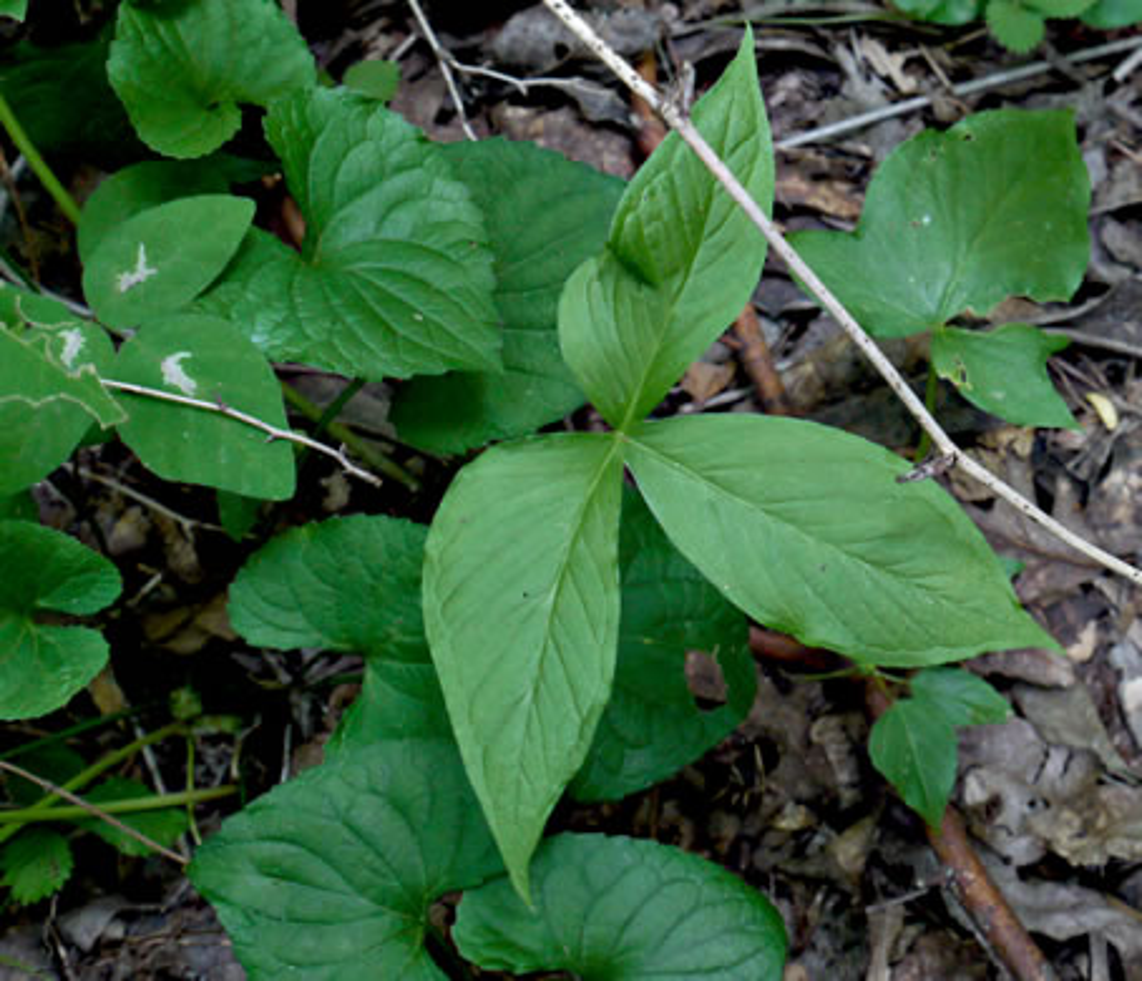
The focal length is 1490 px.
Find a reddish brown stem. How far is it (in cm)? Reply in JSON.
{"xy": [760, 363], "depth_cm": 51.5}
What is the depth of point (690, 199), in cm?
37.3
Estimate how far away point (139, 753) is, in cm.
49.9
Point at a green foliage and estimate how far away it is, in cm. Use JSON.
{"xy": [670, 260], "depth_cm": 37.6}
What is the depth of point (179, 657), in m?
0.506
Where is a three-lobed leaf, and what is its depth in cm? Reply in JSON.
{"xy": [526, 620], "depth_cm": 36.7}
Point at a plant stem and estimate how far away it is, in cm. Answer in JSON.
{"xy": [350, 438], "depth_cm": 49.3}
